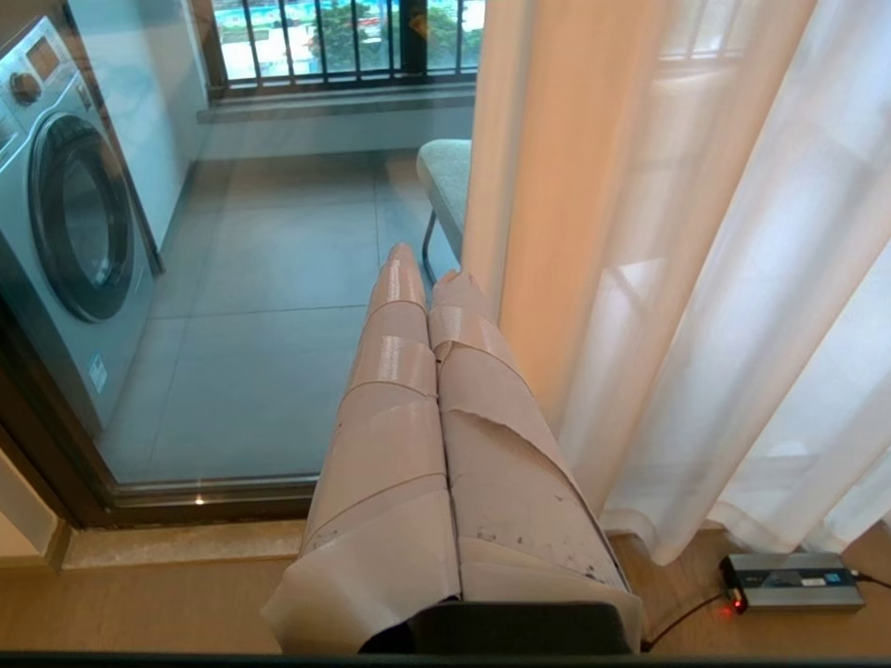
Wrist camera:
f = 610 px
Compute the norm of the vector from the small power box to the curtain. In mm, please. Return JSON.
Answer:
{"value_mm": 950}
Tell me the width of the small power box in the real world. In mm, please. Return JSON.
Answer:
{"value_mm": 103}
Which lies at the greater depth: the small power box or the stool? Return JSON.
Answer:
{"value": "small power box"}
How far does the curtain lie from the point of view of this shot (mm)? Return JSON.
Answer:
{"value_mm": 660}
